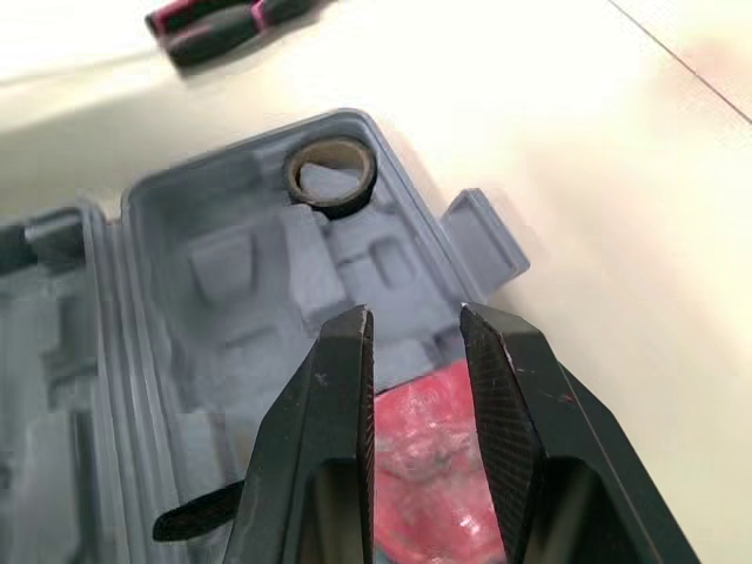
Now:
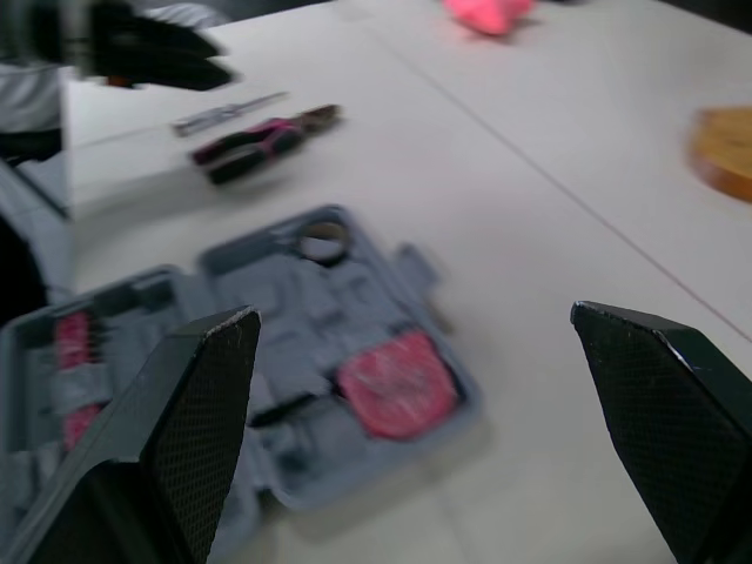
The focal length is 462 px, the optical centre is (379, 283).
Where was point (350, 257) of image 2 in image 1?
[372, 203]
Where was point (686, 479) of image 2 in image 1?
on the gripper
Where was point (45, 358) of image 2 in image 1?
out of view
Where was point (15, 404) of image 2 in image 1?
out of view
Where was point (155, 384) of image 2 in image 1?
on the gripper
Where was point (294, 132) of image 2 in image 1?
out of view
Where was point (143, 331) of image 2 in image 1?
[42, 307]
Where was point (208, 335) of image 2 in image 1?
on the gripper
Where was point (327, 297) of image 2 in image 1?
[329, 272]
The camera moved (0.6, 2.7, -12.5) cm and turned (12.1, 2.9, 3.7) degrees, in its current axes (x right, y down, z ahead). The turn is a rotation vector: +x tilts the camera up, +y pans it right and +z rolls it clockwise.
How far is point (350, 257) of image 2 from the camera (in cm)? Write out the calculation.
Same point in image 1: (372, 203)
Lens distortion: small
Without the rotation = (372, 203) rotated by (-12.1, -2.9, -3.7) degrees = (347, 303)
Shift in y = 303 - 257 = 46 px
Pixels from centre = 303 - 283 = 20 px
Depth = (focal length * move down - pixels from centre * move ahead) / shift = (462 * 2.7 - 20 * (-12.5)) / 46 = (1247.4 - (-250)) / 46 = 1497.4 / 46 = 32.6 cm
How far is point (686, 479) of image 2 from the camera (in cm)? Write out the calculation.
Same point in image 1: it moves with the camera, so can't triangulate
Estimated depth ~ 6.7 cm
